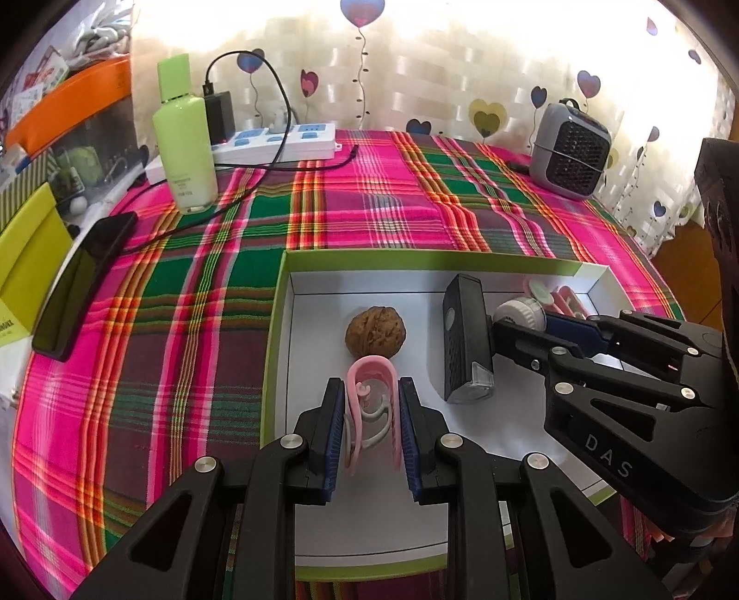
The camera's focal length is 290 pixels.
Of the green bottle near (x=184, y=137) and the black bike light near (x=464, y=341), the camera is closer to the black bike light.
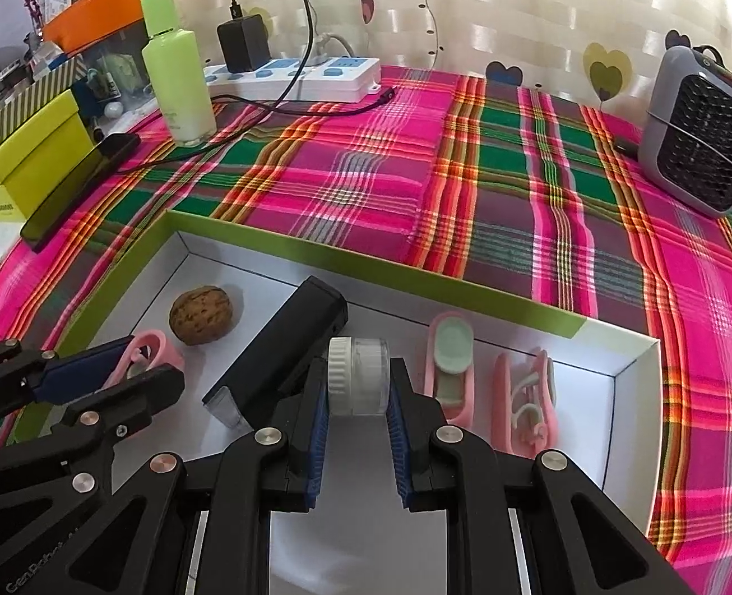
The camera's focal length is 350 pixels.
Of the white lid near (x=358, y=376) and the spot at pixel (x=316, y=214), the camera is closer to the white lid near (x=358, y=376).
